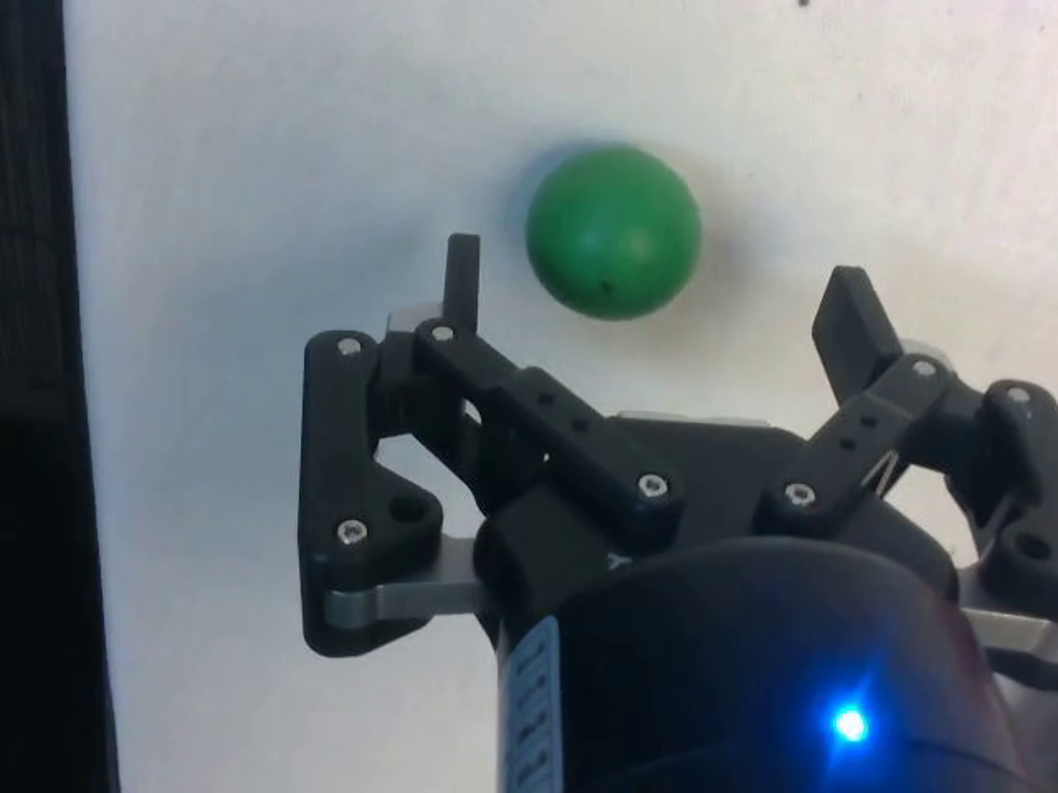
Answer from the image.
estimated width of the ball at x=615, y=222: 4.1 centimeters
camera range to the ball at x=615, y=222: 23.4 centimeters
